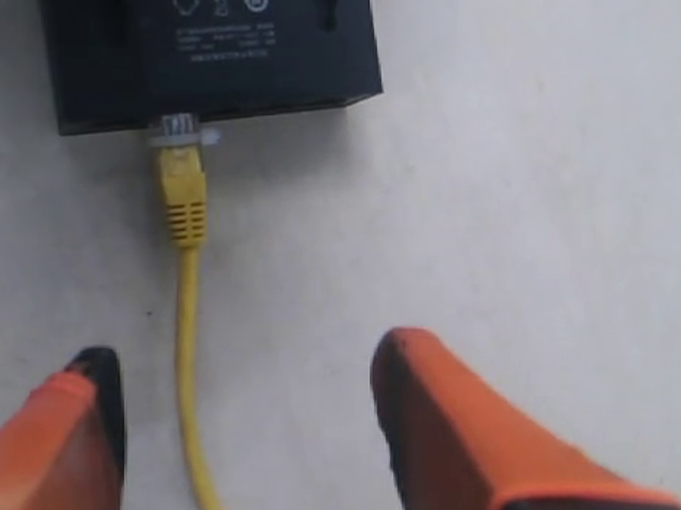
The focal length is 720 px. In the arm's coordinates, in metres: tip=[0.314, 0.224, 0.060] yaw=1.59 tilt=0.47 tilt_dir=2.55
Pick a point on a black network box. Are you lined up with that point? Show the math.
Black network box: pixel (217, 9)
Going straight down, the gripper lands at: (173, 338)
Gap right in the image ~ 0.004 m
Gap up in the image ~ 0.081 m
Image right, in the arm's axes = (cos(yaw), sin(yaw)) = (cos(1.59), sin(1.59)) = (-0.019, 1.000)
Image up, in the arm's axes = (-sin(yaw), cos(yaw)) = (-1.000, -0.019)
Move = gap right * image right + gap up * image up = 0.004 * (-0.019, 1.000) + 0.081 * (-1.000, -0.019) = (-0.081, 0.002) m
New position = tip + move = (0.314, 0.224) + (-0.081, 0.002) = (0.233, 0.226) m
Length of the move = sqrt((-0.081)**2 + 0.002**2) = 0.081 m
Lined up (within 0.02 m)? 0.081 >= 0.02, so no
